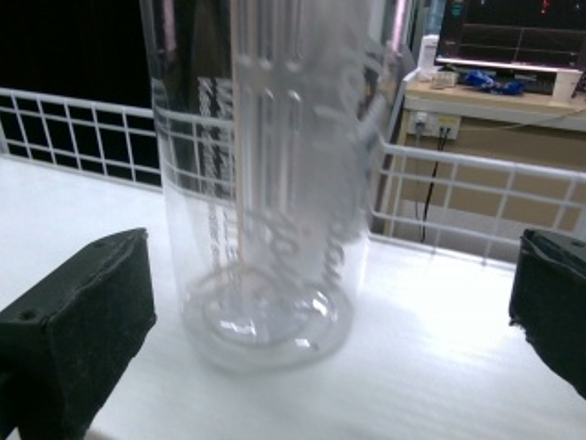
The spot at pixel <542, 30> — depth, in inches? 64.5 in
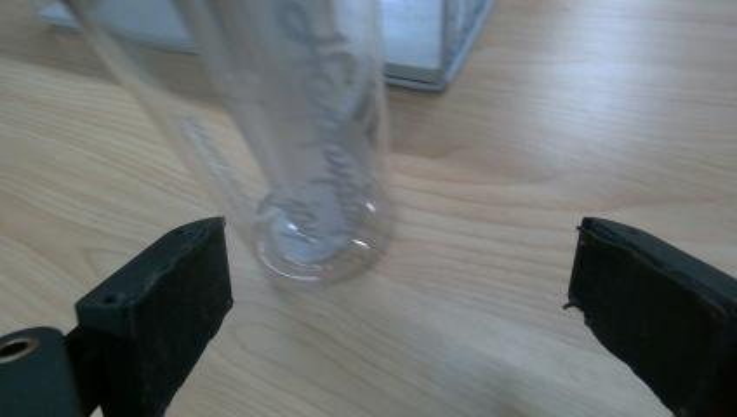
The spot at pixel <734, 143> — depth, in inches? 7.3 in
